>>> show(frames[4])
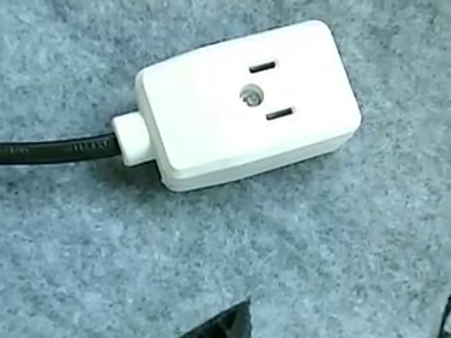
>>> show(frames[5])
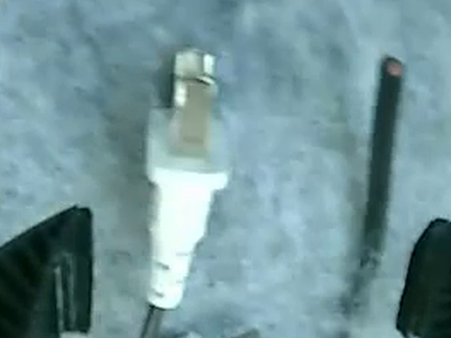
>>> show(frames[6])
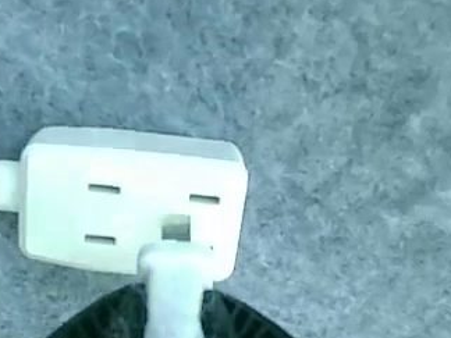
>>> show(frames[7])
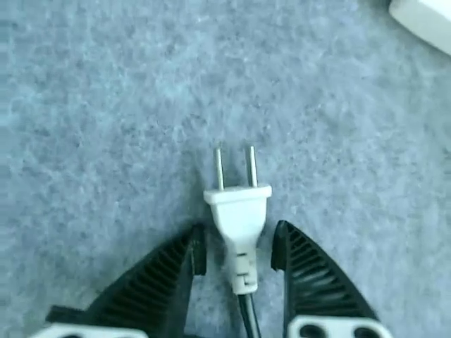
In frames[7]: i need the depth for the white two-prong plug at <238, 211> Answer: roughly 11.0 cm
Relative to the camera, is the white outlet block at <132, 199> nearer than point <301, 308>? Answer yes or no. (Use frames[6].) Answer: yes
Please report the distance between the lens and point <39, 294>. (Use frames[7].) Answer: roughly 10.9 cm
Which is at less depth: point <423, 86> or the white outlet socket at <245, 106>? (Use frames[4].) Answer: the white outlet socket at <245, 106>
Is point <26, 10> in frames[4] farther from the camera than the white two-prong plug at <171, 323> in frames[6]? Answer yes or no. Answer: yes
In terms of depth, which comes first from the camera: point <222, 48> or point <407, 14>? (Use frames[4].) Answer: point <222, 48>
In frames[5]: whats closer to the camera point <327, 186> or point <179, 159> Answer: point <179, 159>
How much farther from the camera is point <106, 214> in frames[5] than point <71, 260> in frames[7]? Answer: 5.8 cm
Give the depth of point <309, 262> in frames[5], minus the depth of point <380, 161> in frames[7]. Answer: 4.2 cm
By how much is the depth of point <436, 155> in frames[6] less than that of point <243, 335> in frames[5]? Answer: 3.5 cm
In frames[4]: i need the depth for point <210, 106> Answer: roughly 15.2 cm
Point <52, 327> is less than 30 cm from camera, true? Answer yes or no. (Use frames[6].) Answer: yes
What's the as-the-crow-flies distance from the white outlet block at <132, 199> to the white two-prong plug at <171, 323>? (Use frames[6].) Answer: roughly 3.1 cm
